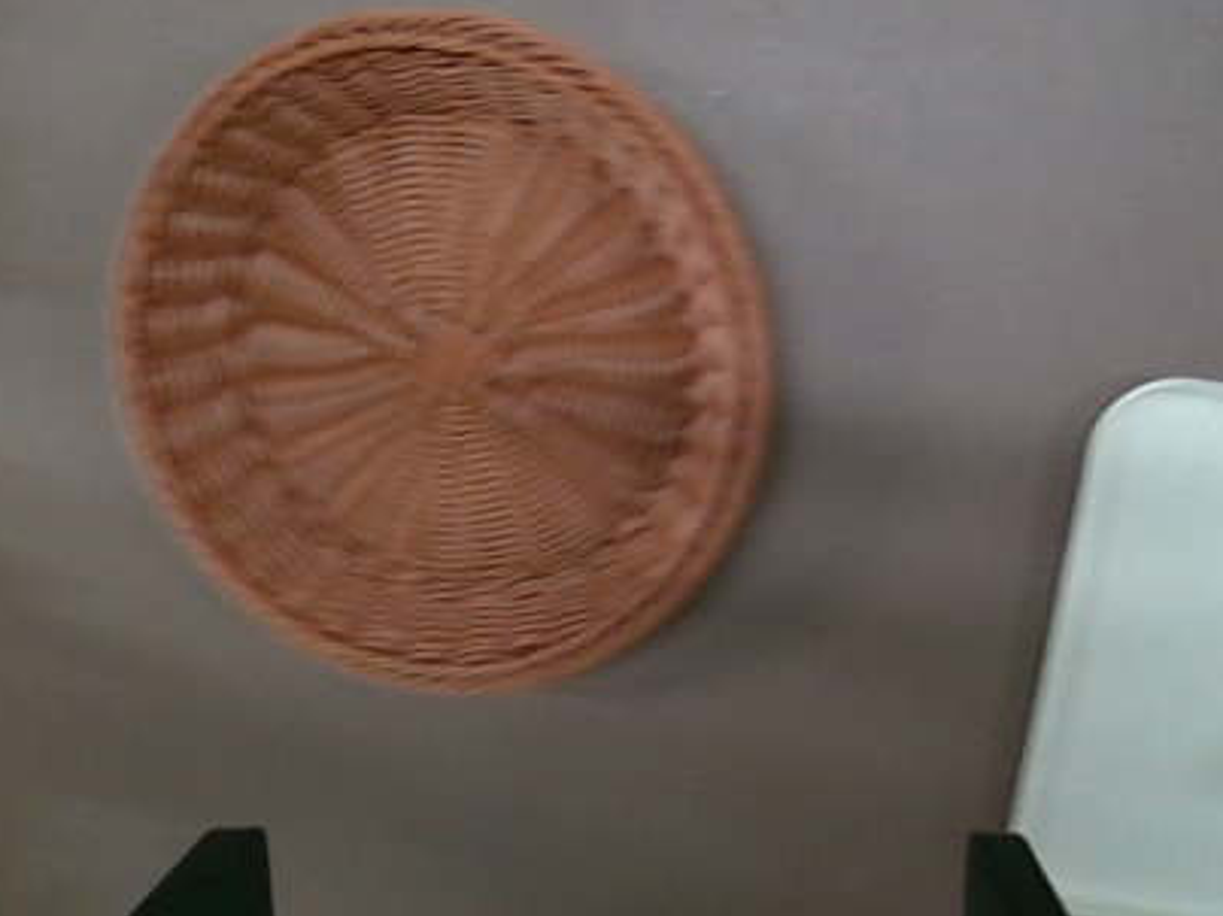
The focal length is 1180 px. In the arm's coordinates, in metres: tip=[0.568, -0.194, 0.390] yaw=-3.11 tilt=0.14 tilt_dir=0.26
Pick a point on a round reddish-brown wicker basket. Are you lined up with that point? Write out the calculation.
Round reddish-brown wicker basket: pixel (444, 350)
Where the gripper would land: (800, 418)
Error right in the picture ~ -0.162 m
Error up in the picture ~ 0.033 m
Picture right, in the arm's axes = (cos(yaw), sin(yaw)) = (cos(-3.11), sin(-3.11)) = (-1.000, -0.032)
Picture up, in the arm's axes = (-sin(yaw), cos(yaw)) = (0.032, -1.000)
Move = error right * picture right + error up * picture up = -0.162 * (-1.000, -0.032) + 0.033 * (0.032, -1.000) = (0.163, -0.028) m
Target = tip + move = (0.568, -0.194) + (0.163, -0.028) = (0.731, -0.222) m
Distance to move = sqrt(0.163**2 + (-0.028)**2) = 0.165 m
Lined up (within 0.02 m)? 0.165 >= 0.02, so no
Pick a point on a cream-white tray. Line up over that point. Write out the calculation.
Cream-white tray: pixel (1221, 641)
Where the gripper would land: (800, 418)
Error right in the picture ~ 0.192 m
Error up in the picture ~ -0.103 m
Picture right, in the arm's axes = (cos(yaw), sin(yaw)) = (cos(-3.11), sin(-3.11)) = (-1.000, -0.032)
Picture up, in the arm's axes = (-sin(yaw), cos(yaw)) = (0.032, -1.000)
Move = error right * picture right + error up * picture up = 0.192 * (-1.000, -0.032) + (-0.103) * (0.032, -1.000) = (-0.195, 0.097) m
Target = tip + move = (0.568, -0.194) + (-0.195, 0.097) = (0.373, -0.097) m
Distance to move = sqrt((-0.195)**2 + 0.097**2) = 0.218 m
Lined up before the move (within 0.02 m)? 0.218 >= 0.02, so no
